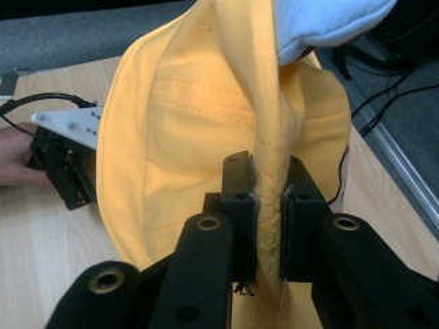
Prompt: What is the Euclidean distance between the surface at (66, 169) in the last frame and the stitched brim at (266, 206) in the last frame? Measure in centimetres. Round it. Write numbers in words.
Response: Thirty-three centimetres

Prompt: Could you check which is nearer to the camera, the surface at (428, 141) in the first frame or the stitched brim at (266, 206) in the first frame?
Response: The stitched brim at (266, 206) in the first frame

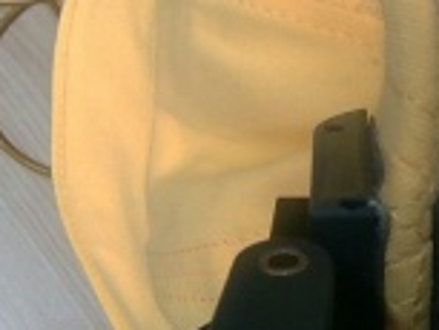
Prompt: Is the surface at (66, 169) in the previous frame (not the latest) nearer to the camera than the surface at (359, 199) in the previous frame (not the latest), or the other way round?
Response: The surface at (66, 169) in the previous frame (not the latest)

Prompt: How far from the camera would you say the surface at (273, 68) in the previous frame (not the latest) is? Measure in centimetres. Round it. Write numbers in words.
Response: Eight centimetres

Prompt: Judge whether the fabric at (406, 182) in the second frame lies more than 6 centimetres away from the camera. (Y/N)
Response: Y

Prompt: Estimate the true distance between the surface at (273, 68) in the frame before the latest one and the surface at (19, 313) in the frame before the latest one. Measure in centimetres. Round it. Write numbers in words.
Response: Forty-one centimetres

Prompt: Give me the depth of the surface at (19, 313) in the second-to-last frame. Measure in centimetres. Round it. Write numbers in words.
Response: Thirty-four centimetres

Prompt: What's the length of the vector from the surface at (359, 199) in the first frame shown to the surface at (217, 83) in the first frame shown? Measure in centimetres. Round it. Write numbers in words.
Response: Forty centimetres

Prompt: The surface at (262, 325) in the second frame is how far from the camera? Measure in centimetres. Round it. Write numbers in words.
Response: Six centimetres

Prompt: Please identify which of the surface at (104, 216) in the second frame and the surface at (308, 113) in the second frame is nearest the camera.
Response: The surface at (308, 113) in the second frame

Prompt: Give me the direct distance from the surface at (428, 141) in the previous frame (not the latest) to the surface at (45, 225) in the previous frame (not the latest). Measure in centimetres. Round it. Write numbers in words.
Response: One hundred forty-nine centimetres

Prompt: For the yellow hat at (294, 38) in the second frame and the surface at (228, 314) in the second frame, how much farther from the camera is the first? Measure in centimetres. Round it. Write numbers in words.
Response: Seven centimetres

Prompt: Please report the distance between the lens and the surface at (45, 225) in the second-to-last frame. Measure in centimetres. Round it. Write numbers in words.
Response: Thirty-nine centimetres

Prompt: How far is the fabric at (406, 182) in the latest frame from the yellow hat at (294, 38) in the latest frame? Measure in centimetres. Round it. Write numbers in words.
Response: Six centimetres

